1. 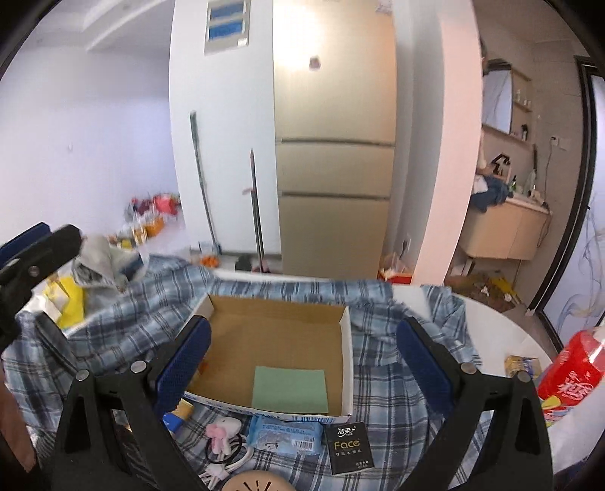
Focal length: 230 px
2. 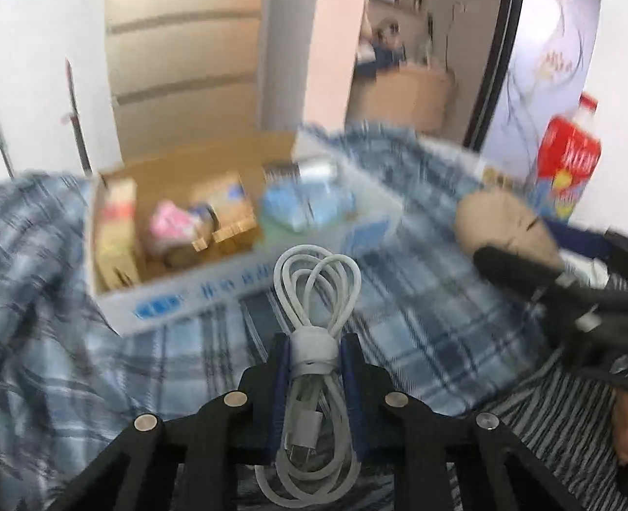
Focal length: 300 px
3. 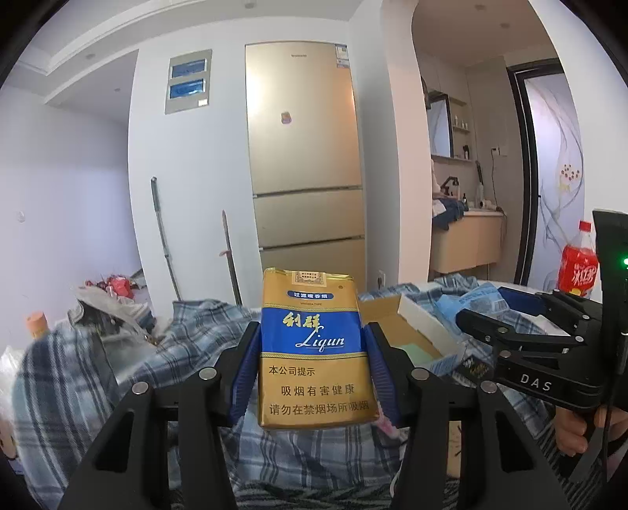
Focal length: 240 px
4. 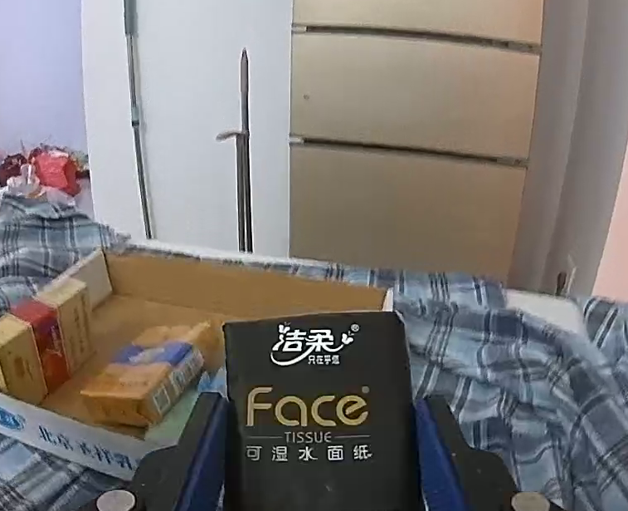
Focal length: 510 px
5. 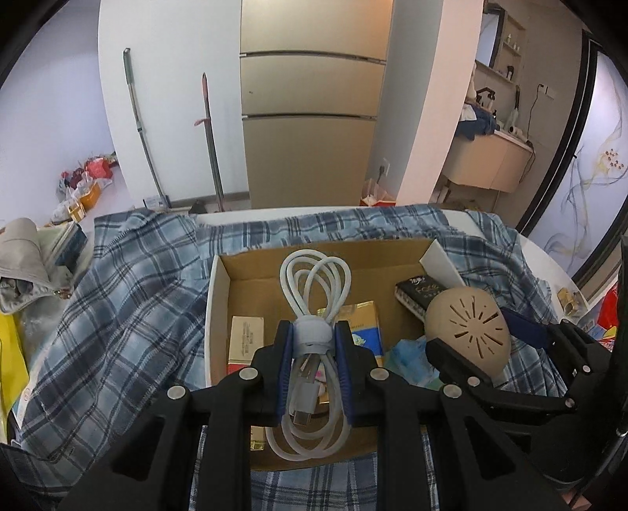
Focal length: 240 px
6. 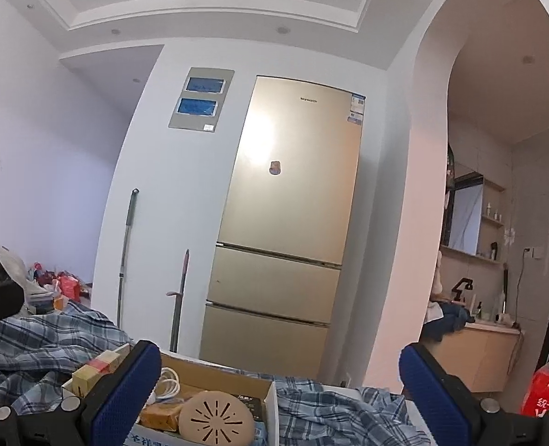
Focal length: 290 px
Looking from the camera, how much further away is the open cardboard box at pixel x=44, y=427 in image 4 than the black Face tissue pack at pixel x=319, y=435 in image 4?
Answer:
approx. 12 centimetres
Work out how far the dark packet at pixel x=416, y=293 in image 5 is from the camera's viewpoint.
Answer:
approx. 22 centimetres
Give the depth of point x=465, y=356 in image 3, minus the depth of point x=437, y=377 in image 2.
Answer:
12 centimetres
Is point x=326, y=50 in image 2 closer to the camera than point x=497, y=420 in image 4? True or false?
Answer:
false
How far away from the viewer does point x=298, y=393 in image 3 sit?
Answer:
approx. 9 centimetres
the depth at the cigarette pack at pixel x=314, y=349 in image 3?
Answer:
approx. 10 centimetres
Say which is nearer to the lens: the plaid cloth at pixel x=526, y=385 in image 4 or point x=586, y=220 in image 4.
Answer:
the plaid cloth at pixel x=526, y=385 in image 4
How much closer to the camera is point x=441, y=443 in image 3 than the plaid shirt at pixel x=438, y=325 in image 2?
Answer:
15 centimetres
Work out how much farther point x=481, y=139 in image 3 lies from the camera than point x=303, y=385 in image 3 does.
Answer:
approx. 149 centimetres
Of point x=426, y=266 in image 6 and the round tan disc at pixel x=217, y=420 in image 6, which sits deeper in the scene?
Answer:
point x=426, y=266 in image 6
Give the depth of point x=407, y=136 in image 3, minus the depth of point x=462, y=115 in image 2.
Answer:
-56 centimetres
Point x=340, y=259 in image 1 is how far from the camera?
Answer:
approx. 117 centimetres
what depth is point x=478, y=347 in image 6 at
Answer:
approx. 112 centimetres
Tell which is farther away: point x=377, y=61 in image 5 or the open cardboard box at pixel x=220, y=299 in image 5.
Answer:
point x=377, y=61 in image 5
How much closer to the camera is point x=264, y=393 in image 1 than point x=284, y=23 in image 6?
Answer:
134 centimetres
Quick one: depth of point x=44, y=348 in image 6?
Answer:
approx. 29 centimetres
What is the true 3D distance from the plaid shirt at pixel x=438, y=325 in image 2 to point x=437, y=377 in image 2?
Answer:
approx. 4 centimetres
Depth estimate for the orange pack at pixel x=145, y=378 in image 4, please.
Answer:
approx. 27 centimetres
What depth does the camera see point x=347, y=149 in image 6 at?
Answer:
approx. 118 centimetres
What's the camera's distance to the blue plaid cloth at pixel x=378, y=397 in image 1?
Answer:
approx. 25 centimetres
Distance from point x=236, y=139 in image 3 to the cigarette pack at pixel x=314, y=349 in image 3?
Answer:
approx. 158 centimetres
